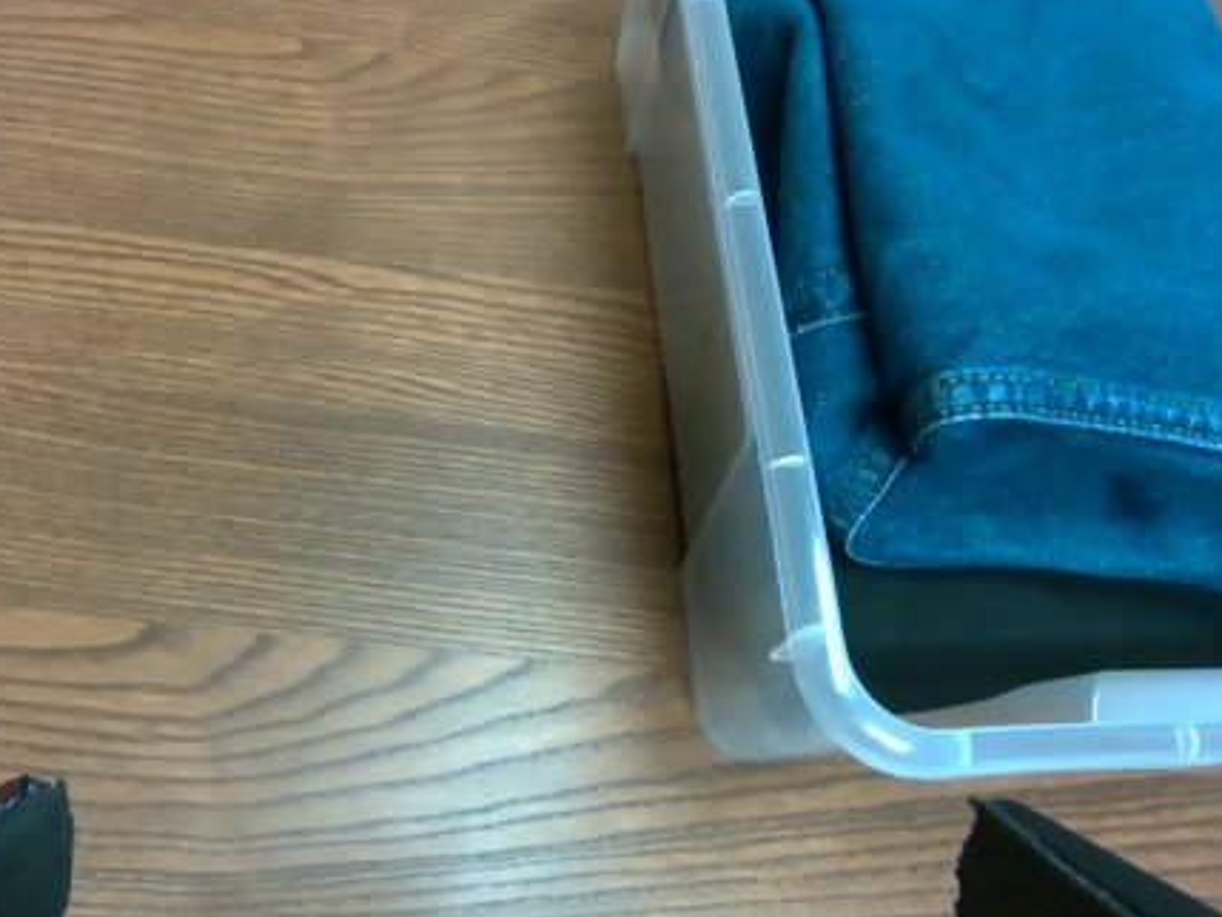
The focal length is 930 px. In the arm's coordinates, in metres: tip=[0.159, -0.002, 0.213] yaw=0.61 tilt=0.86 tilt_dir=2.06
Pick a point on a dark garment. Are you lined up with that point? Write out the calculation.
Dark garment: at (1021, 610)
Spot straight below the gripper: (409, 873)
Error right in the image ≈ 0.171 m
Error up in the image ≈ 0.071 m
Image right, in the arm's axes = (cos(yaw), sin(yaw)) = (cos(0.61), sin(0.61)) = (0.820, 0.573)
Image up, in the arm's axes = (-sin(yaw), cos(yaw)) = (-0.573, 0.820)
Move = error right * image right + error up * image up = 0.171 * (0.820, 0.573) + 0.071 * (-0.573, 0.820) = (0.100, 0.156) m
Target = tip + move = (0.159, -0.002) + (0.100, 0.156) = (0.259, 0.154) m
Distance to move = sqrt(0.100^2 + 0.156^2) = 0.185 m
Lined up (within 0.02 m)? 0.185 >= 0.02, so no
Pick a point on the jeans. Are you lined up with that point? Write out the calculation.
Jeans: at (1075, 249)
Spot straight below the gripper: (409, 873)
Error right in the image ≈ 0.171 m
Error up in the image ≈ 0.160 m
Image right, in the arm's axes = (cos(yaw), sin(yaw)) = (cos(0.61), sin(0.61)) = (0.820, 0.573)
Image up, in the arm's axes = (-sin(yaw), cos(yaw)) = (-0.573, 0.820)
Move = error right * image right + error up * image up = 0.171 * (0.820, 0.573) + 0.160 * (-0.573, 0.820) = (0.049, 0.229) m
Target = tip + move = (0.159, -0.002) + (0.049, 0.229) = (0.208, 0.227) m
Distance to move = sqrt(0.049^2 + 0.229^2) = 0.234 m
Lined up (within 0.02 m)? 0.234 >= 0.02, so no
